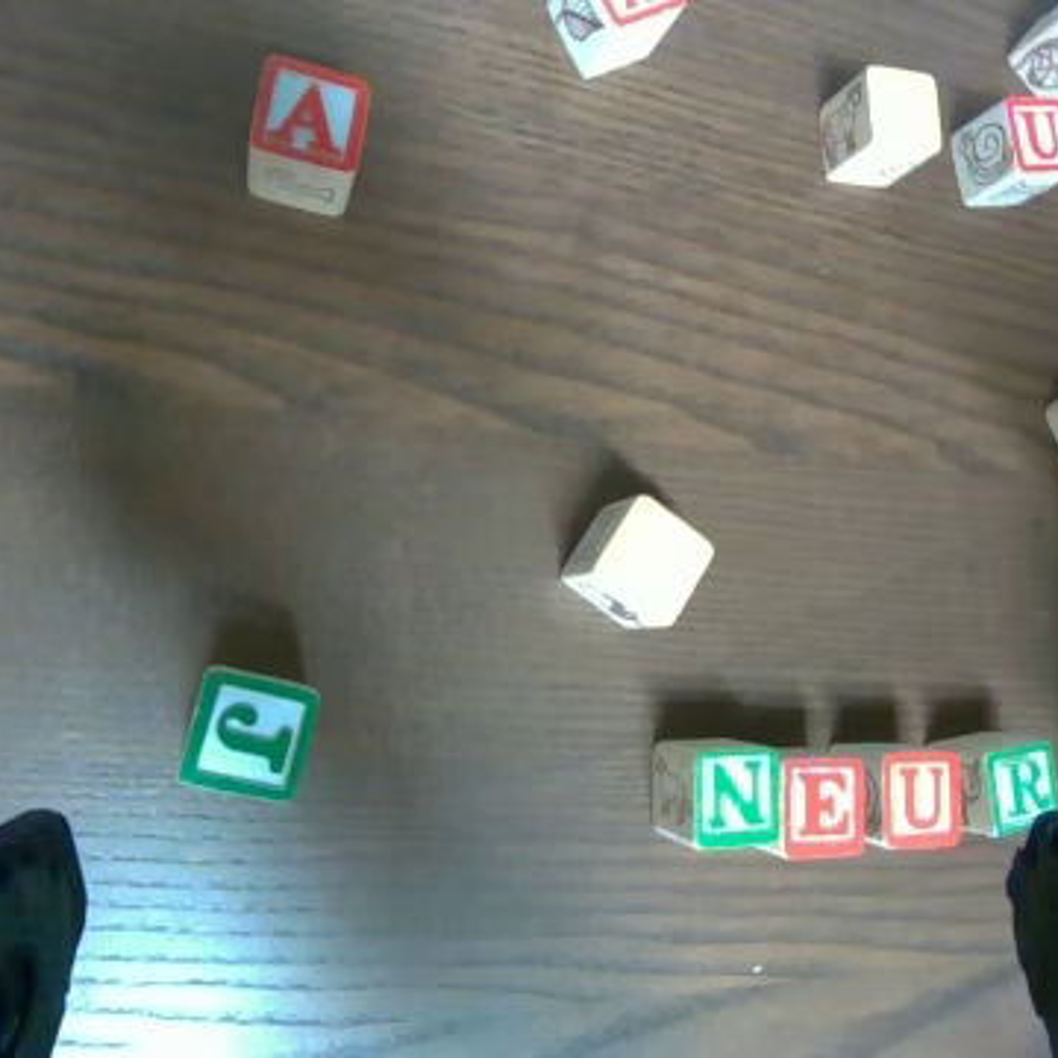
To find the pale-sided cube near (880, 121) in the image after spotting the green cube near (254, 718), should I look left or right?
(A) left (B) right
B

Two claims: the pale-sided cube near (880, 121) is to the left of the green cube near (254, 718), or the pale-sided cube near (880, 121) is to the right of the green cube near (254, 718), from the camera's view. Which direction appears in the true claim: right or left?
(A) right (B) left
A

